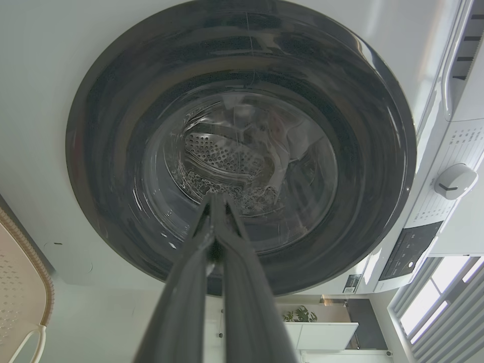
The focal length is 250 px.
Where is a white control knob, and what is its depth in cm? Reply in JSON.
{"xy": [455, 180], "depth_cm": 29.8}
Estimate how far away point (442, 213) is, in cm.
34.2
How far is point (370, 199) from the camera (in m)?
0.350
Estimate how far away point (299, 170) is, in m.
0.395
